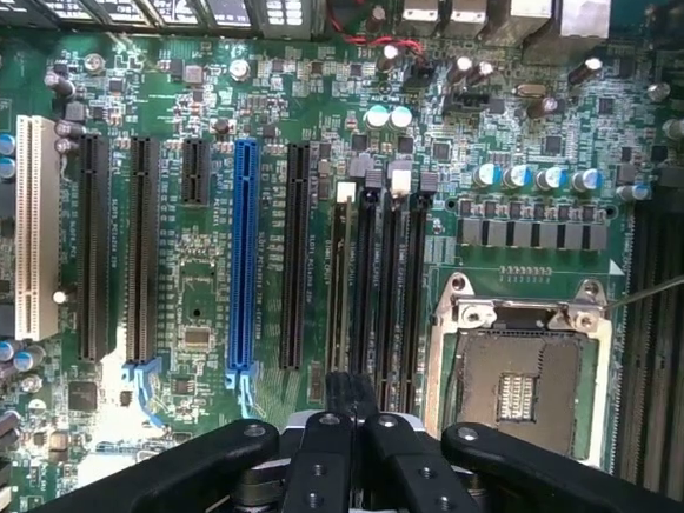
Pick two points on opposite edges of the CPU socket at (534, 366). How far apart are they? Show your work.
Actual size ≈ 7.7 cm
Opposite edges: (429, 357), (608, 373)
Size in pixels = √((608 − 429)² + (373 − 357)²) = 180 px
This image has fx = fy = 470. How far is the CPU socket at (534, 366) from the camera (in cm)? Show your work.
Distance = focal length × actual size ÷ size in pixels = 470 × 7.7 ÷ 180 = 20.1 cm
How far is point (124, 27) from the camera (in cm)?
18.0
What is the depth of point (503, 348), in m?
0.191
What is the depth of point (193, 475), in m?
0.088
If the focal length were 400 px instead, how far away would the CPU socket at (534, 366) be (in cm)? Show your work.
Distance = focal length × actual size ÷ size in pixels = 400 × 7.7 ÷ 180 = 17.1 cm
